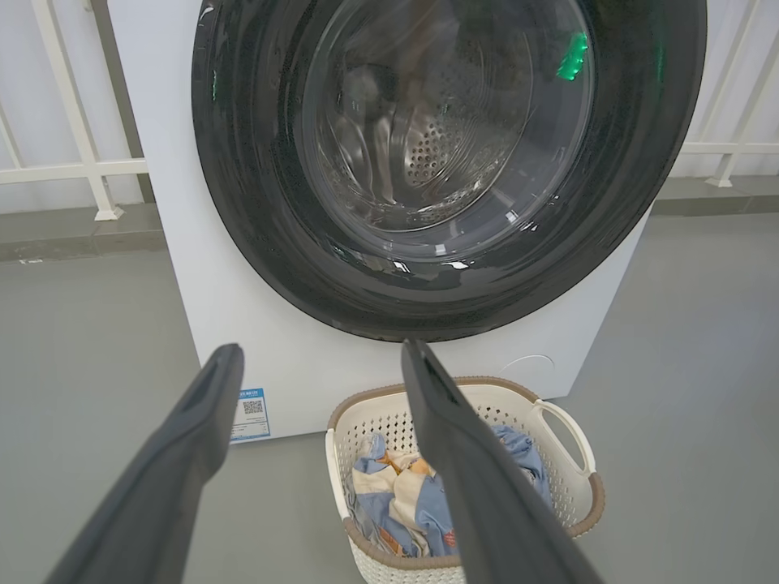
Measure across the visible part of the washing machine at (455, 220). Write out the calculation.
Physical size ≈ 50.5 cm
Opposite edges: (161, 220), (645, 220)
Size in pixels = 645 − 161 = 484 px
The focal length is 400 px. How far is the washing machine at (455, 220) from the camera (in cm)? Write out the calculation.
Distance from the camera = focal length × physical size ÷ size in pixels = 400 × 50.5 ÷ 484 = 41.7 cm
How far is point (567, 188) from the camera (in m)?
0.435
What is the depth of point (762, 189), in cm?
130.0
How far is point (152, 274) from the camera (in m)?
1.043
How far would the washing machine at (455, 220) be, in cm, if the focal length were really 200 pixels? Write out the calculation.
Distance from the camera = focal length × physical size ÷ size in pixels = 200 × 50.5 ÷ 484 = 20.9 cm
